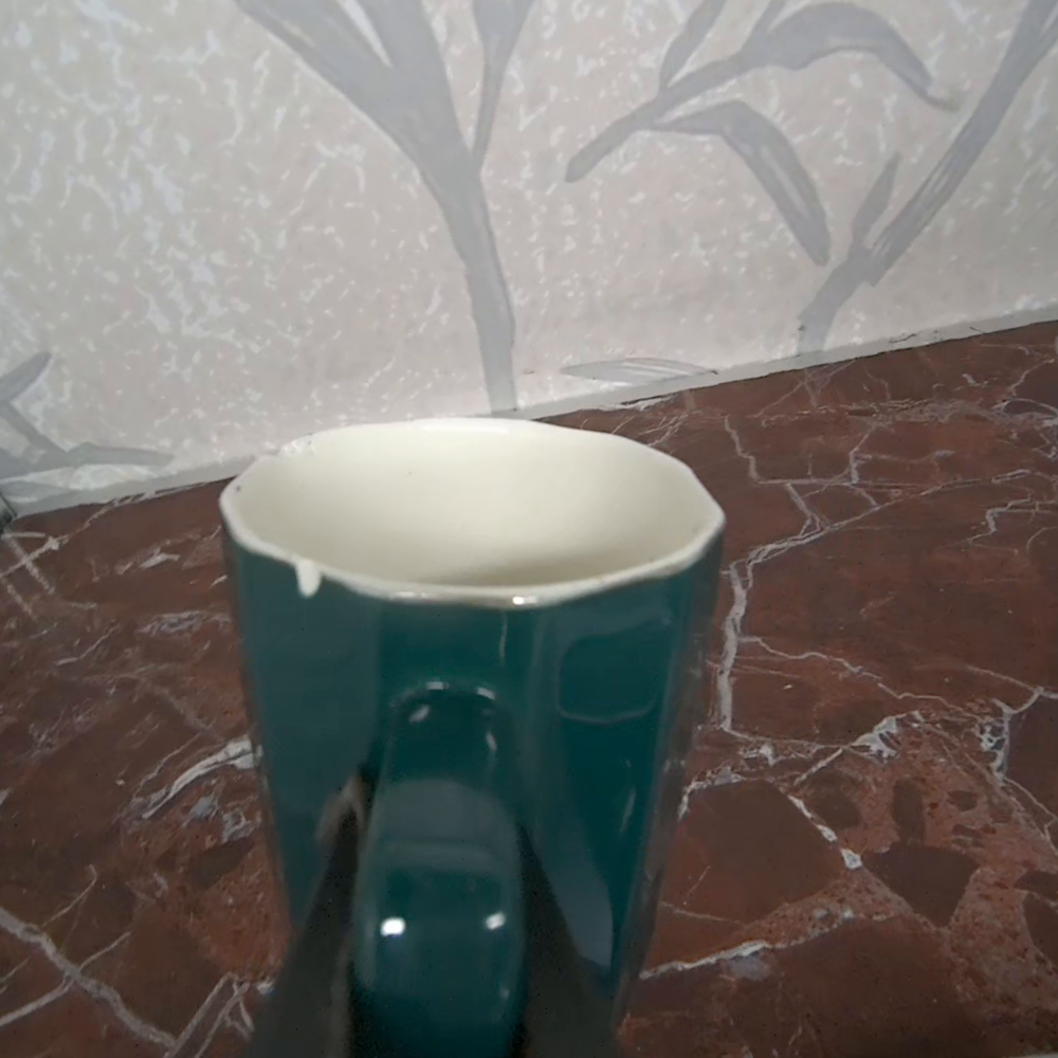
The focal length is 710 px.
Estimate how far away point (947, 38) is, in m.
0.376
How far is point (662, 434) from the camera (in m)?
0.419
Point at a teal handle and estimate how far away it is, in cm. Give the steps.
Location: (436, 928)
Edge pixels: (356, 888), (523, 888)
Apparent size = 523 - 356 = 167 px
True size: about 1.6 cm
Depth = focal length * true size / apparent size = 710 * 1.6 / 167 = 6.8 cm
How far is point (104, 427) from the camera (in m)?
0.501
